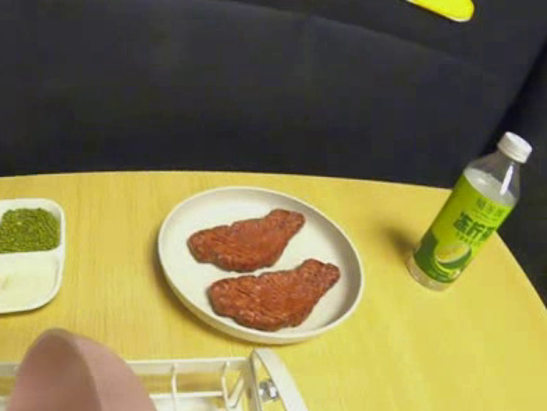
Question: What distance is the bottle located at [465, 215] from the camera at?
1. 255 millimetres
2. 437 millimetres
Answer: 2

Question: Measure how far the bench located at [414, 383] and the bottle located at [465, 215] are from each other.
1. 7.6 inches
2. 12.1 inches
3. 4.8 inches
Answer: 1

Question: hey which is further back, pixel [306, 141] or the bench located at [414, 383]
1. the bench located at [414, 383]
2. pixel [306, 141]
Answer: 2

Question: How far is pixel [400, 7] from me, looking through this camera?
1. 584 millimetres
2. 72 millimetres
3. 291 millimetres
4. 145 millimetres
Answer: 1

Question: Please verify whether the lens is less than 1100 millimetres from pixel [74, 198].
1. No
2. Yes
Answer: 2

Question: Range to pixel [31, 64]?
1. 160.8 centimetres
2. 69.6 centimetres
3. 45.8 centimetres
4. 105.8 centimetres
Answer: 3

